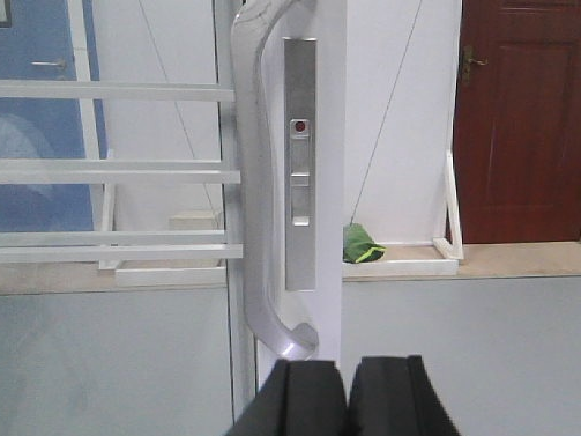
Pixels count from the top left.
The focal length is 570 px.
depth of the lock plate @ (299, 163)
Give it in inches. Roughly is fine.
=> 19 in
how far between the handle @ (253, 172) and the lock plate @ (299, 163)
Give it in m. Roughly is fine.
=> 0.04 m
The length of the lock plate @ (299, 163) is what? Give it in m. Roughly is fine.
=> 0.21 m
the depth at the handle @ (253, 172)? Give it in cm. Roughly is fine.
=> 47 cm
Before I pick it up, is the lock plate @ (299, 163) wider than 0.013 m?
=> Yes
